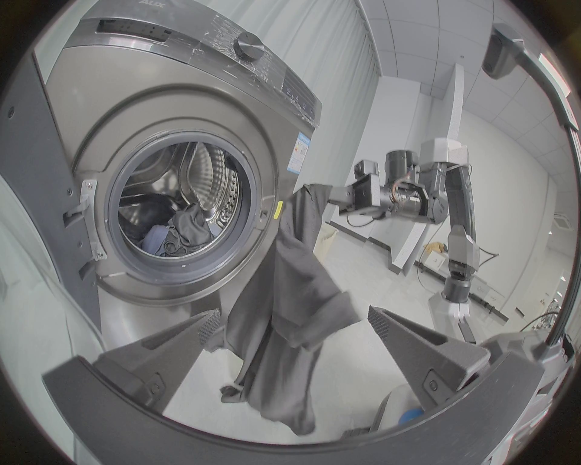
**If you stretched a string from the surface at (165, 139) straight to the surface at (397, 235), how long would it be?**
~2.621 metres

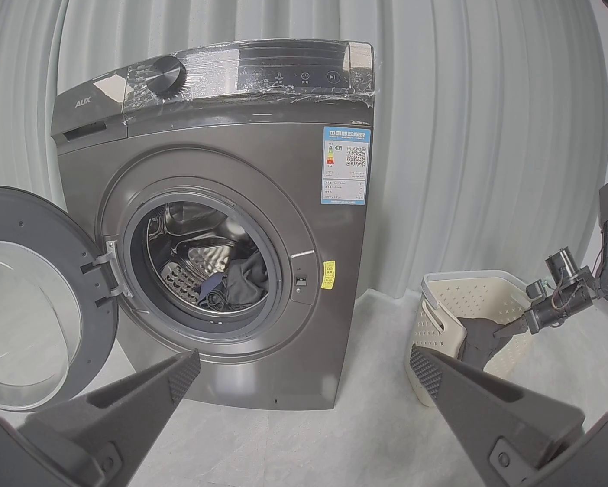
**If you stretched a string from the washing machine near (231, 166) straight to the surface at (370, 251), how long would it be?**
~0.819 metres

